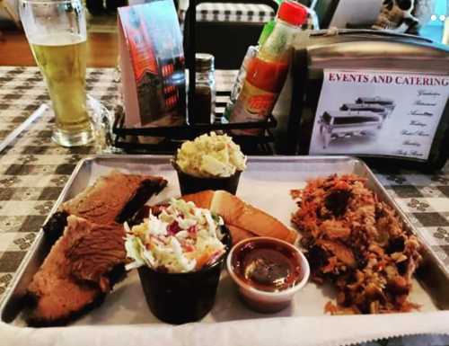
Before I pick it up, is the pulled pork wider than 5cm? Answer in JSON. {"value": true}
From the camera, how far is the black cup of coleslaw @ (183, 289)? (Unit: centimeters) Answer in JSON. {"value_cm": 51.5}
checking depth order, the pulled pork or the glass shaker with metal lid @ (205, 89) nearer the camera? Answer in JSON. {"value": "pulled pork"}
